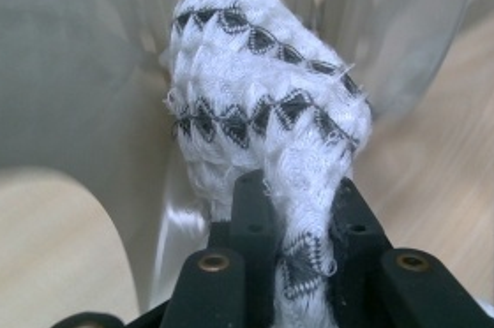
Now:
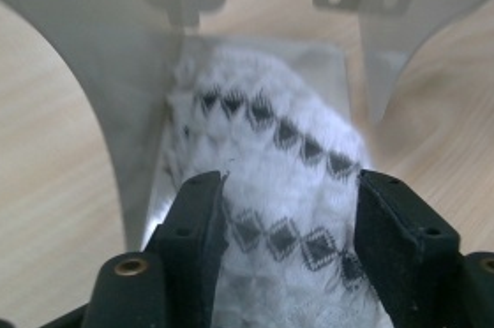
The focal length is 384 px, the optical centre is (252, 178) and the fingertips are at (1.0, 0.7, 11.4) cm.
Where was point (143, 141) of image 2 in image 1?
[143, 194]
